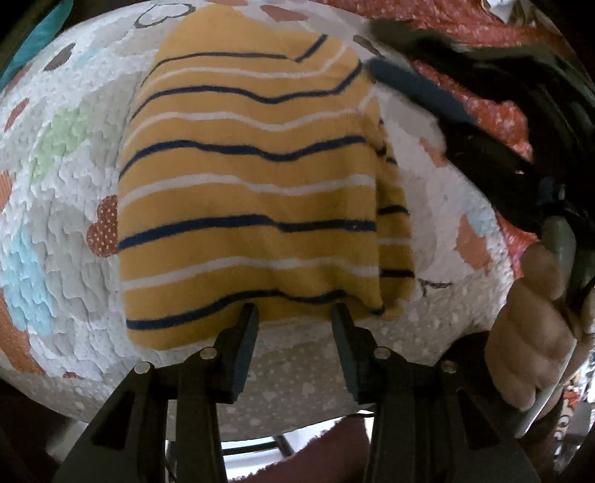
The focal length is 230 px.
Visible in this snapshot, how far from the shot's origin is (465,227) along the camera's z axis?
10.03 inches

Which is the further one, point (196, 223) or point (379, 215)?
point (379, 215)

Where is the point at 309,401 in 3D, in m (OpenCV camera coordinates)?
(0.012, 0.126, 0.160)

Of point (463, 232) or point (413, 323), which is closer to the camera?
point (413, 323)

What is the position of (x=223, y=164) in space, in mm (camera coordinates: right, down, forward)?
(-36, -43, 106)

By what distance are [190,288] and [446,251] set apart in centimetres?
26.4

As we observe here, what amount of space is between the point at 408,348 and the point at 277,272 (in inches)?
6.49

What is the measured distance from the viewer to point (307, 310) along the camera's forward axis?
133mm

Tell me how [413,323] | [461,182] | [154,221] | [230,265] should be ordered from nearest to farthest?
[154,221], [230,265], [413,323], [461,182]

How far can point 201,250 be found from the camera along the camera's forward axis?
0.102 meters

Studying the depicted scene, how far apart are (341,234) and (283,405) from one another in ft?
0.462

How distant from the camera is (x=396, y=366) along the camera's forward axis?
6.7 cm

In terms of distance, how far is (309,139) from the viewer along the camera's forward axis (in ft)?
0.403

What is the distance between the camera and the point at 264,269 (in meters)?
0.119

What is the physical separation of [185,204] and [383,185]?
0.123 metres

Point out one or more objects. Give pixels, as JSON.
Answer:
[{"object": "white heart-patterned blanket", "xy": [63, 178]}]

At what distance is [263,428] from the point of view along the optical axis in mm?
150

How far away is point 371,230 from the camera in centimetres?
12.4
